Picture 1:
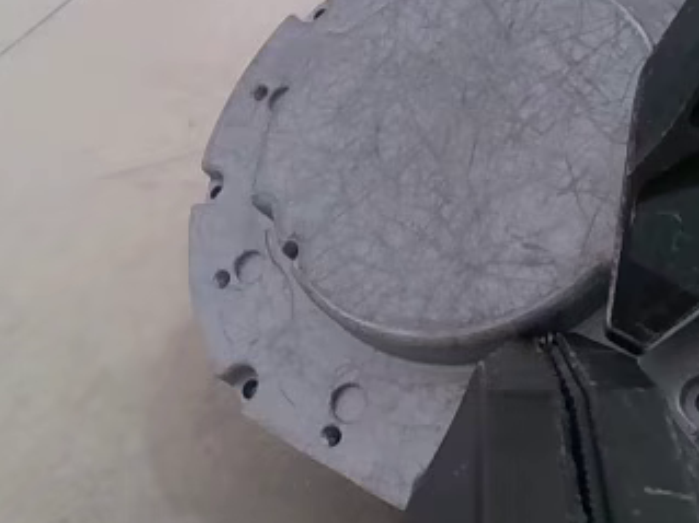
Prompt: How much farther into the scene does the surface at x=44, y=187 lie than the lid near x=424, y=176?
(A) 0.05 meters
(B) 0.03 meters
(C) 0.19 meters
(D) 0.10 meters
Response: (D)

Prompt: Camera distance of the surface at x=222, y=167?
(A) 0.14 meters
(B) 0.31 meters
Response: (A)

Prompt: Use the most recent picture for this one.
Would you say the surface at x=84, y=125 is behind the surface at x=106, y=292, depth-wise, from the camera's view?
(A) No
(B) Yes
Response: (B)

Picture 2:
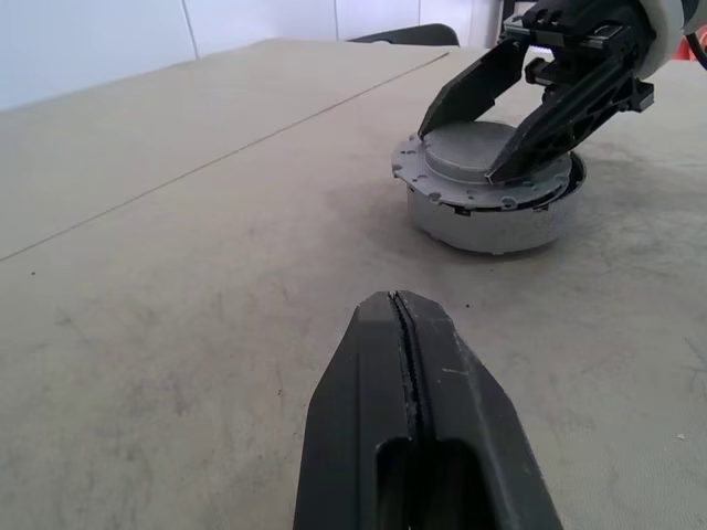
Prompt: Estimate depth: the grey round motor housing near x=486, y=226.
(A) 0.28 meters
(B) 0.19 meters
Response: (B)

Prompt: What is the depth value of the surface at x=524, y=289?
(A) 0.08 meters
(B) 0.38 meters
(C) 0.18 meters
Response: (C)

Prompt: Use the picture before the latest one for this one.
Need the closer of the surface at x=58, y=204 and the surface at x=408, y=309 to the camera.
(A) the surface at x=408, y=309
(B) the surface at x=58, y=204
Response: (A)

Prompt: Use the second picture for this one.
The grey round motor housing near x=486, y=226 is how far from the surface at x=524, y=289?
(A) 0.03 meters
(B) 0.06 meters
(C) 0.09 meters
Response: (A)

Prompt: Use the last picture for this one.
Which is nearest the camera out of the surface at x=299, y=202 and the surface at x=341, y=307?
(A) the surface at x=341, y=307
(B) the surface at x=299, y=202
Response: (A)

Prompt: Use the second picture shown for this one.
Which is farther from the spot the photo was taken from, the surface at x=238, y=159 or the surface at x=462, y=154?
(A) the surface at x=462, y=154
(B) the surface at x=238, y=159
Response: (B)

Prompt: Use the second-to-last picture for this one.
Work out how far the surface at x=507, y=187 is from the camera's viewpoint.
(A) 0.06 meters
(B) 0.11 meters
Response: (B)

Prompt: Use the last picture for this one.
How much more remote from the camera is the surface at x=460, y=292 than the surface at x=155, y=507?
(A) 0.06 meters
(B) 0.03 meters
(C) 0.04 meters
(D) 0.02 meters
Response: (A)

